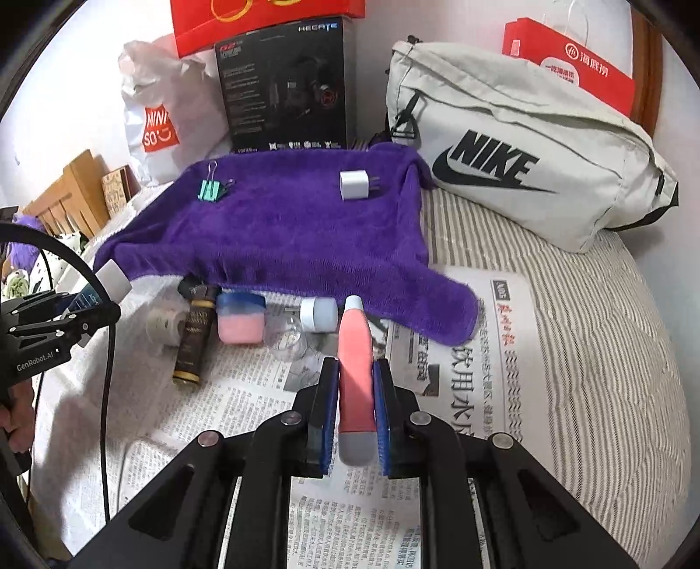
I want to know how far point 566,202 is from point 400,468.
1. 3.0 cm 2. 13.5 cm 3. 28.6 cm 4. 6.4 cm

3

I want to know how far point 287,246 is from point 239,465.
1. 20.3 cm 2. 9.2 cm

1

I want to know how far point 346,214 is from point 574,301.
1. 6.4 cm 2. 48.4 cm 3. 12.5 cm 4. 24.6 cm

4

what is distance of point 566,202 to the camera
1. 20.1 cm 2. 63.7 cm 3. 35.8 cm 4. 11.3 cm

1

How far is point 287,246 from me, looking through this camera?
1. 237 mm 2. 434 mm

1

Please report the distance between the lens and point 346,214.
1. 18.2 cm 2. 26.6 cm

2

